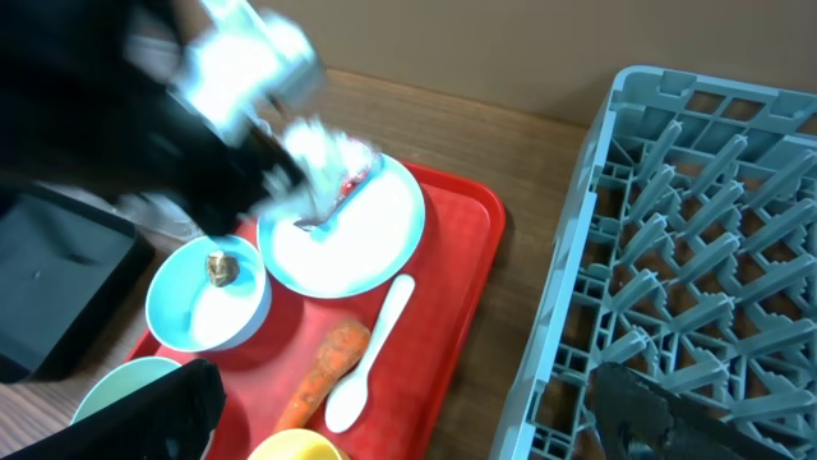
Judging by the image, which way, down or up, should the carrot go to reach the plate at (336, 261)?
Up
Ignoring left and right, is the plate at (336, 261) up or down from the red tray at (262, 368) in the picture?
Up
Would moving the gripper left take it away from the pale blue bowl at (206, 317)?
No
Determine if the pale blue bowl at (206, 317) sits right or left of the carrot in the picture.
Left
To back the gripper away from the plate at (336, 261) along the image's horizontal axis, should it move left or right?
Right
